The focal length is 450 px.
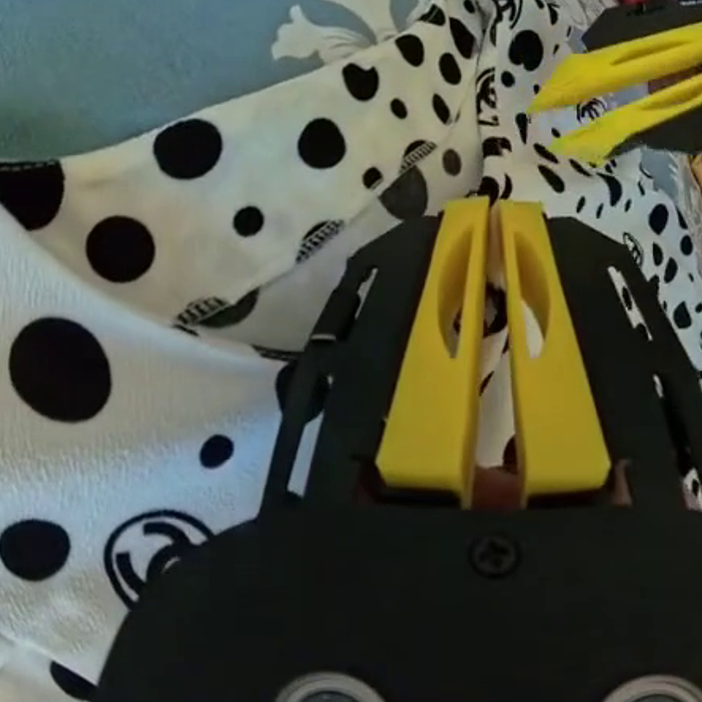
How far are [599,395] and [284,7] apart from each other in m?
0.218

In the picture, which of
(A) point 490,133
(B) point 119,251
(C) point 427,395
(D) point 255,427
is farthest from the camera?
(A) point 490,133

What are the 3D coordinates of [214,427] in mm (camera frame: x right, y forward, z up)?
(-49, 163, -28)

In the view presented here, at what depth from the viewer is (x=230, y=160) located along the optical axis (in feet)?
0.515

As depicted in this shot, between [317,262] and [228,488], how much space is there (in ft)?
0.313

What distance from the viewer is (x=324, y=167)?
18.1 centimetres

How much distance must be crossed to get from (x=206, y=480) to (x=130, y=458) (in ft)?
0.092

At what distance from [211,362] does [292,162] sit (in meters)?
0.084

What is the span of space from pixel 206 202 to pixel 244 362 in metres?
0.058

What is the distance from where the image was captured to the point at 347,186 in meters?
0.191

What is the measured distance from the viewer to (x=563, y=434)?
67 millimetres

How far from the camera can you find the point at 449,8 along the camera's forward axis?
0.230 m

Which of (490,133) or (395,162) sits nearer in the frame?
(395,162)

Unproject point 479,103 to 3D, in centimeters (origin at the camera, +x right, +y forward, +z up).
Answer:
(7.8, 24.7, 15.9)

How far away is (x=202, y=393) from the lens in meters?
0.156

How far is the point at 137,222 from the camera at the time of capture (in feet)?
0.464

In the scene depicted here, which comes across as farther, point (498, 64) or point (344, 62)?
point (498, 64)

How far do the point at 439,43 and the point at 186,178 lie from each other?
18.4cm

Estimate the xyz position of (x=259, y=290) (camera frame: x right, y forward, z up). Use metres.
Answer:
(-0.035, 0.171, 0.021)

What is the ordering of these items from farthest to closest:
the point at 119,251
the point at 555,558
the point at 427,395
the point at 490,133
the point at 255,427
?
the point at 490,133 > the point at 255,427 > the point at 119,251 > the point at 427,395 > the point at 555,558

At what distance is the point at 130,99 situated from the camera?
0.472ft

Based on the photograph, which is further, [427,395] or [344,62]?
[344,62]

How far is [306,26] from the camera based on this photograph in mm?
183
